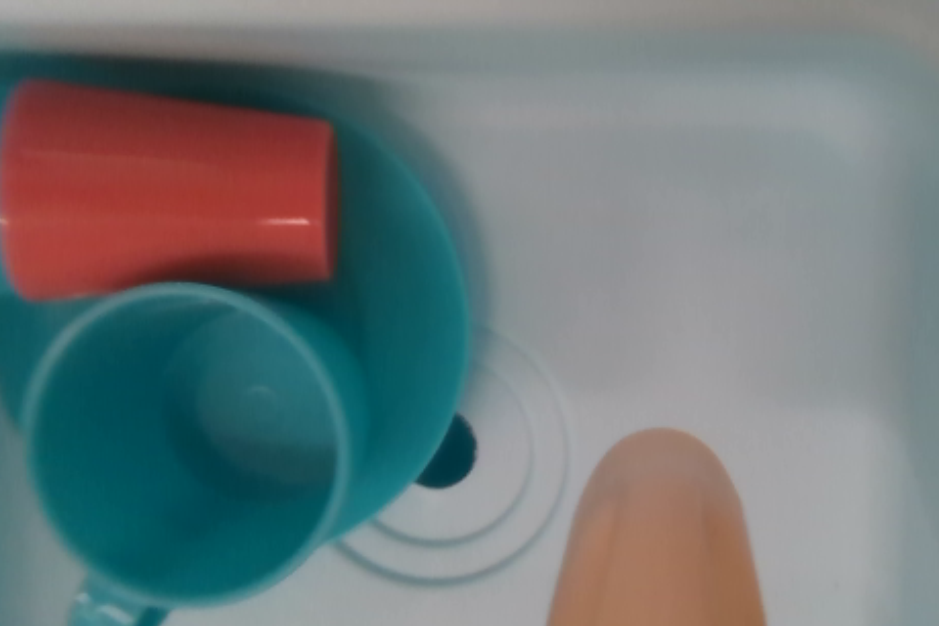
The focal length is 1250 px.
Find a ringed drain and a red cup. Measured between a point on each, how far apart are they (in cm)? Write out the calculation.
Ringed drain: pixel (498, 475), depth ≈ 27.0 cm
Red cup: pixel (168, 191), depth ≈ 22.3 cm
Difference across the image ≈ 7.8 cm
Depth difference = 27.0 - 22.3 = 4.7 cm
Total distance = √(difference across the image² + depth difference²) = √(7.8² + 4.7²) = 9.1 cm
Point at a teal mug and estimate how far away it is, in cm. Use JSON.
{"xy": [189, 444], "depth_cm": 26.1}
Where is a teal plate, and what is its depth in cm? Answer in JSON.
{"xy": [412, 291], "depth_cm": 25.5}
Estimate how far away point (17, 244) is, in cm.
21.7
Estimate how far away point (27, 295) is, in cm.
22.5
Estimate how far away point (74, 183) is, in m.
0.218
